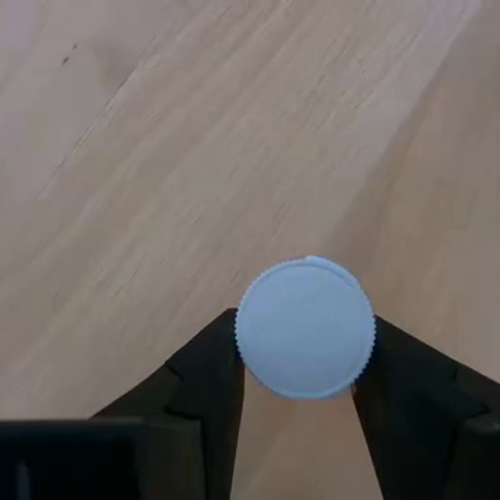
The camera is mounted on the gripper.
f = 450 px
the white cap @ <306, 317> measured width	2.7 cm
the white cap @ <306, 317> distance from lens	8.8 cm
